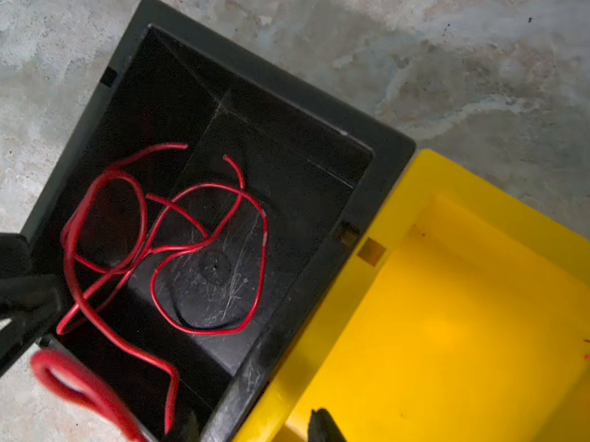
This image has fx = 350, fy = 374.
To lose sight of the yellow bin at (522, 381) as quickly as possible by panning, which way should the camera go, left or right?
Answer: left
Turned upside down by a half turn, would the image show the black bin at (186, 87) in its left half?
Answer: no
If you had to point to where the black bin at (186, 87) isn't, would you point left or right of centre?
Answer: right
